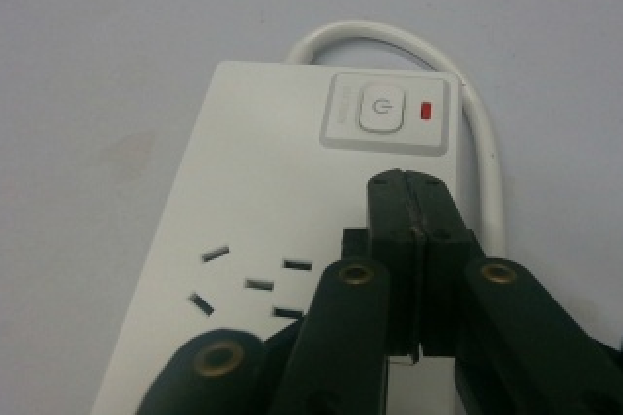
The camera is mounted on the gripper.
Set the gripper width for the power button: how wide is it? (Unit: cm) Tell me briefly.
It's about 1.3 cm across.
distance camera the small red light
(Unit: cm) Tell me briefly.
Close to 13.1 cm.
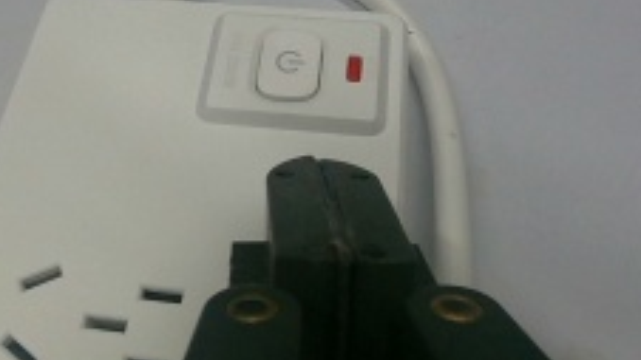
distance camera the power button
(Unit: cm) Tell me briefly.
Close to 13.0 cm.
